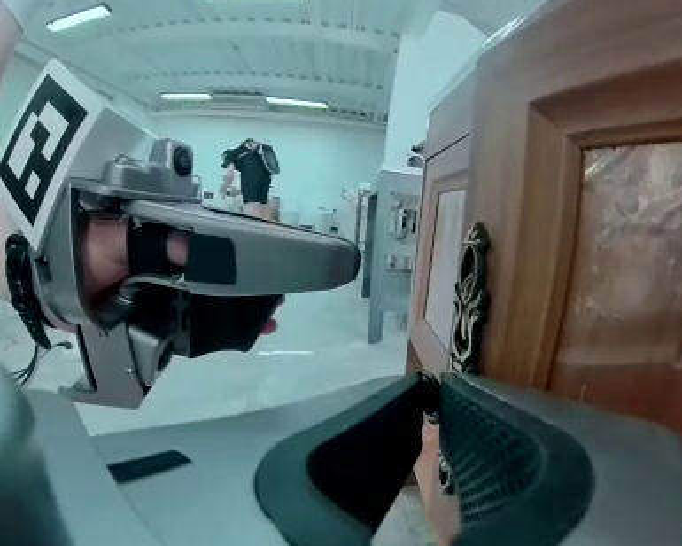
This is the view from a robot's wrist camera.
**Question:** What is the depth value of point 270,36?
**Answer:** In this image, the depth of point 270,36 is roughly 10.0 feet.

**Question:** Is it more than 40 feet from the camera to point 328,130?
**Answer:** No.

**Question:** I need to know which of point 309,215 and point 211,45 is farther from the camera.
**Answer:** In this photo, of point 309,215 and point 211,45, the more distant one is point 309,215.

